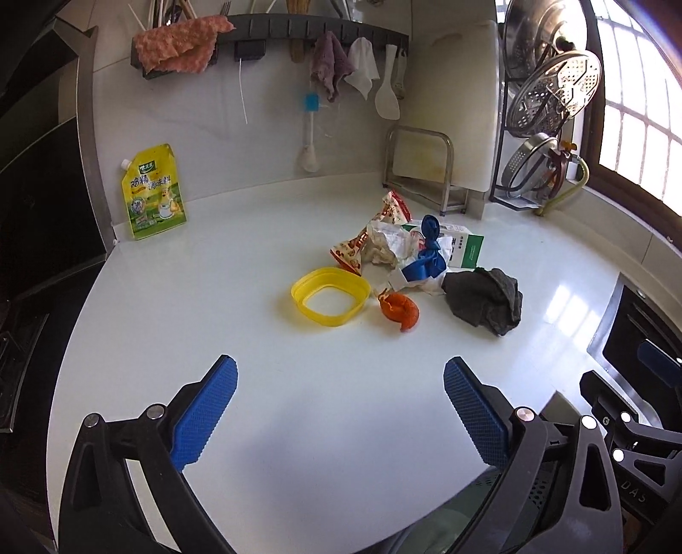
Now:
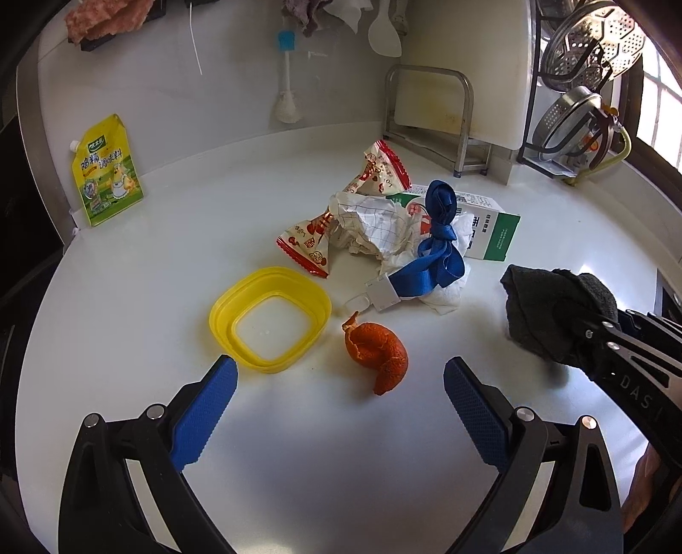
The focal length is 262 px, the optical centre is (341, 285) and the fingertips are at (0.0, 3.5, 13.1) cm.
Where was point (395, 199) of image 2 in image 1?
[402, 227]
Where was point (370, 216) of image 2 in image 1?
[390, 235]
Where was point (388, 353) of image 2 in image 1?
[407, 306]
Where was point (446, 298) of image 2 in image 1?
[436, 285]
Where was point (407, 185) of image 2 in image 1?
[409, 219]
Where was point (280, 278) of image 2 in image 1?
[332, 275]
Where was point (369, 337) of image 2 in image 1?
[396, 299]
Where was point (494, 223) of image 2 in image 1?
[466, 241]
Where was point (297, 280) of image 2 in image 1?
[344, 275]
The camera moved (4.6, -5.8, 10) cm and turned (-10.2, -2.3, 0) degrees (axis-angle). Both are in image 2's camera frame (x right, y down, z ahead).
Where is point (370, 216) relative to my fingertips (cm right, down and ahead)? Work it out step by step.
Same point in image 1: (390, 235)
Lens distortion: small
With the camera's turn undone = (390, 235) rotated by (10.2, 2.3, 0) degrees = (404, 184)
Disparity in x = 404 − 370 = 34 px
Pixels from centre = 404 − 341 = 63 px
Depth = (focal length × move right − pixels from centre × move ahead) / disparity = (262 × 4.6 − 63 × 10) / 34 = (1205.2 − 630) / 34 = 575.2 / 34 = 16.9 cm
Right of the camera = (x − centre x) × depth / focal length = (370 − 341) × 16.9 / 262 = 1.9 cm
Down from the camera = (y − centre y) × depth / focal length = (216 − 285) × 16.9 / 262 = -4.5 cm
Offset = (right, down, depth) − fingertips = (1.9, -4.5, 16.9) − (0.0, 3.5, 13.1) = (1.9, -8.0, 3.8) cm
Would closing now pinch that exact spot? no
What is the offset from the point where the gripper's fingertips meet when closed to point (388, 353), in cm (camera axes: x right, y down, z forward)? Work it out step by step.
Same point in image 1: (407, 306)
Lens distortion: small
With the camera's turn undone = (407, 306) rotated by (10.2, 2.3, 0) degrees = (418, 259)
Disparity in y = 259 − 353 = -94 px
Pixels from centre = 259 − 285 = -26 px
Depth = (focal length × move down − pixels from centre × move ahead) / disparity = (262 × (-5.8) − (-26) × 10) / (-94) = (-1519.6 − (-260)) / (-94) = -1259.6 / (-94) = 13.4 cm
Right of the camera ≈ 2.5 cm
Down from the camera ≈ 3.6 cm
Offset = (right, down, depth) − fingertips = (2.5, 3.6, 13.4) − (0.0, 3.5, 13.1) = (2.5, 0.1, 0.3) cm
Would closing now pinch that exact spot? maybe
